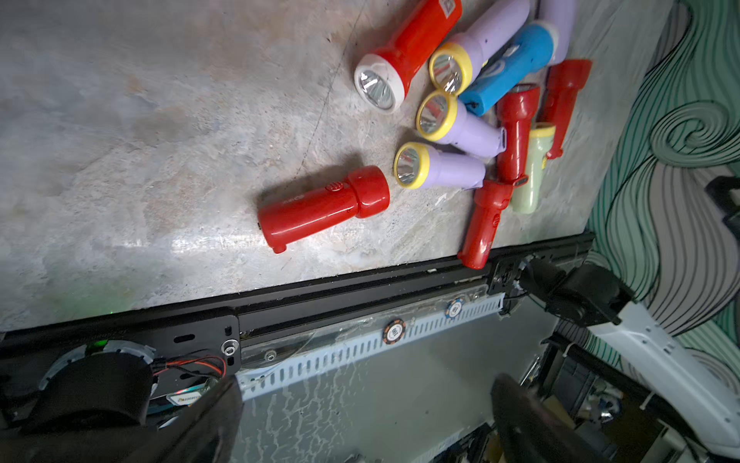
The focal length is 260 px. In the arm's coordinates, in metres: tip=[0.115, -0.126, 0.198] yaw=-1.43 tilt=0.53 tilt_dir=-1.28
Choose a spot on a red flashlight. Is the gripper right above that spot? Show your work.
Red flashlight: pixel (291, 219)
Going straight down, the gripper lands at: (274, 235)
Offset right in the image ≈ 0.016 m
Offset up in the image ≈ 0.011 m
Image right, in the arm's axes = (cos(yaw), sin(yaw)) = (cos(-1.43), sin(-1.43)) = (0.140, -0.990)
Image up, in the arm's axes = (-sin(yaw), cos(yaw)) = (0.990, 0.140)
Move = offset right × image right + offset up × image up = 0.016 × (0.140, -0.990) + 0.011 × (0.990, 0.140) = (0.013, -0.014) m
Target = tip + move = (0.115, -0.126) + (0.013, -0.014) = (0.128, -0.140) m
Length of the move = √(0.013² + (-0.014)²) = 0.019 m
Lined up (within 0.02 m)? 0.019 < 0.02, so yes
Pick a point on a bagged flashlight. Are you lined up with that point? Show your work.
Bagged flashlight: pixel (425, 168)
Going straight down, the gripper lands at: (274, 235)
Offset right in the image ≈ 0.153 m
Offset up in the image ≈ 0.041 m
Image right, in the arm's axes = (cos(yaw), sin(yaw)) = (cos(-1.43), sin(-1.43)) = (0.140, -0.990)
Image up, in the arm's axes = (-sin(yaw), cos(yaw)) = (0.990, 0.140)
Move = offset right × image right + offset up × image up = 0.153 × (0.140, -0.990) + 0.041 × (0.990, 0.140) = (0.062, -0.146) m
Target = tip + move = (0.115, -0.126) + (0.062, -0.146) = (0.177, -0.272) m
Length of the move = √(0.062² + (-0.146)²) = 0.159 m
Lined up (within 0.02 m)? 0.159 ≥ 0.02, so no
